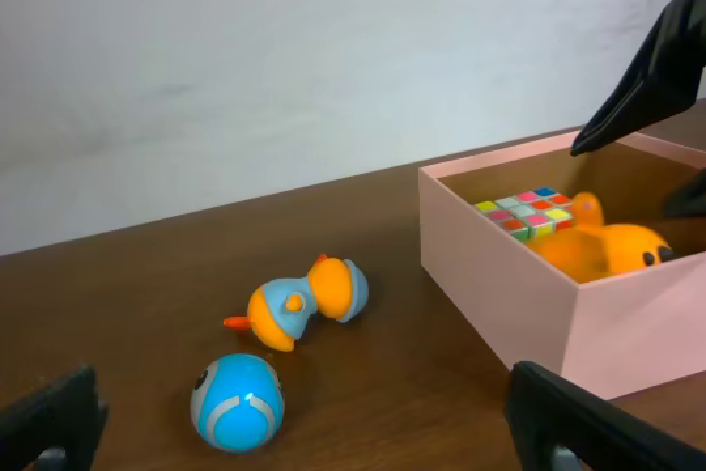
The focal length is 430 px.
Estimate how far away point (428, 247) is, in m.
0.394
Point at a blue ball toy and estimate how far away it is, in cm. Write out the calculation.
Position in the image: (235, 397)
Edges: (191, 402), (283, 402)
Apparent span = 283 - 191 = 92 px
Physical span ~ 5.6 cm
Depth = focal length * physical span / apparent span = 430 * 5.6 / 92 = 26.2 cm
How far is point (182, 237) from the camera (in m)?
0.559
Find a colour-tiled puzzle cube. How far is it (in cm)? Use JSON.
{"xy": [530, 213], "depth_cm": 36.1}
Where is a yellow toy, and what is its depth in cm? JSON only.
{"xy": [596, 250], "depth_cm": 29.6}
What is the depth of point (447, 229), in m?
0.343
